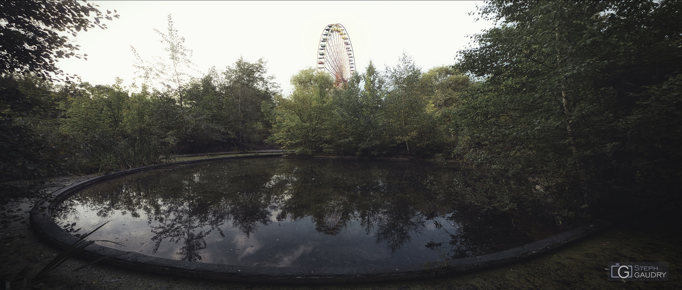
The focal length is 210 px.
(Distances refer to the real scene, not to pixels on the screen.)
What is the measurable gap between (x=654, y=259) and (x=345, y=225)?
4.76 metres

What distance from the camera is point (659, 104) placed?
9.86 ft

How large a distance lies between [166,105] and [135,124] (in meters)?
2.14

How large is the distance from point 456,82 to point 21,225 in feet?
103

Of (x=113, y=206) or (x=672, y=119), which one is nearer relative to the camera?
(x=672, y=119)

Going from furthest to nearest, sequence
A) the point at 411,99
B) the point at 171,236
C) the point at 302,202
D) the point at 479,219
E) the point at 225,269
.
1. the point at 411,99
2. the point at 302,202
3. the point at 479,219
4. the point at 171,236
5. the point at 225,269

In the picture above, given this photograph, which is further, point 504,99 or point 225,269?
point 504,99

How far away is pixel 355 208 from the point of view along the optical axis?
5.72 m

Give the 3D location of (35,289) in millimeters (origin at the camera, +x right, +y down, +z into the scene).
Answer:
(-3123, 1476, 2182)

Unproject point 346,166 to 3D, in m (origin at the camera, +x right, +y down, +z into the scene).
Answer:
(0.32, 1.26, 12.43)

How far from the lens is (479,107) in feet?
17.0

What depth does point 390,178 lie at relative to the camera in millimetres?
9438

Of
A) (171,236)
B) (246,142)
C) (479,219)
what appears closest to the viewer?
(171,236)

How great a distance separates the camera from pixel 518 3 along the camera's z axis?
4.63 meters

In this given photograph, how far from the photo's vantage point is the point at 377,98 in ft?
49.4

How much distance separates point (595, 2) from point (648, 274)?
13.0 feet

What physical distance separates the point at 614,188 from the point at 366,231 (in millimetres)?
4662

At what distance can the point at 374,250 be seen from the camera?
12.0 feet

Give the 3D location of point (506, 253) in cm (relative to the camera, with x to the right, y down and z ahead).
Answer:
(251, 164, 324)

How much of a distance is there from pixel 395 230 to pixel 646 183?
14.4 feet

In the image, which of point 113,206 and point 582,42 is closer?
point 582,42

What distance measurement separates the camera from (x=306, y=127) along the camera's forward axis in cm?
1575

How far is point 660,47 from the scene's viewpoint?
3.35 metres
